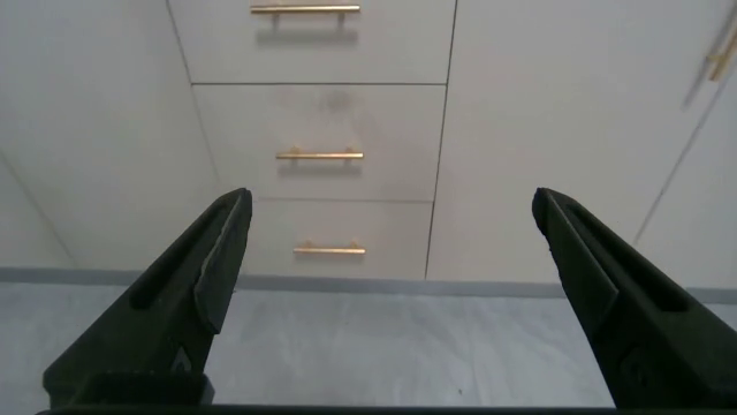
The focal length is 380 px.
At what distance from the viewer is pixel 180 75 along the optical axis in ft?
2.009

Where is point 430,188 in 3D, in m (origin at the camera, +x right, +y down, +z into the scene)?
(0.129, -0.035, 0.752)

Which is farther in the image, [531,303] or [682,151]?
[531,303]

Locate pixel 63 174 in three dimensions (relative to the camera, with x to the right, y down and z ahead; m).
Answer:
(-0.617, -0.064, 0.759)

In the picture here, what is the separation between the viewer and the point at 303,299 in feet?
3.013

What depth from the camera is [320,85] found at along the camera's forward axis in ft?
2.045

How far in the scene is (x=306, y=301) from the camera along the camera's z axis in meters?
0.912

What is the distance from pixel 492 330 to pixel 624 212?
0.374 m

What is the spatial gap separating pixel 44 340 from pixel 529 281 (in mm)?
1147

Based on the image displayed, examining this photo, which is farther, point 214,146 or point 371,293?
point 371,293

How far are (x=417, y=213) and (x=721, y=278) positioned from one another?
2.560 feet

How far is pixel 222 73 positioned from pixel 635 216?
844 millimetres

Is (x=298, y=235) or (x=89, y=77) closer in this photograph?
(x=89, y=77)

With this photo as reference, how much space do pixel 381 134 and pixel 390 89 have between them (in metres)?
0.085

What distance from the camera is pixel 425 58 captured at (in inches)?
23.51

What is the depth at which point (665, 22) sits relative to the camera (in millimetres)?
553

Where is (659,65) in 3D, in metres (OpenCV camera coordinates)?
(0.465, -0.223, 0.586)

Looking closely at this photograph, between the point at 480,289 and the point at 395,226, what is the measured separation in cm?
30.0

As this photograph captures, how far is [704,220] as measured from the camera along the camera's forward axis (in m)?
0.773

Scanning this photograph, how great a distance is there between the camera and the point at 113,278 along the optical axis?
38.60 inches

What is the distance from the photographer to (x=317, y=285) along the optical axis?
942 mm
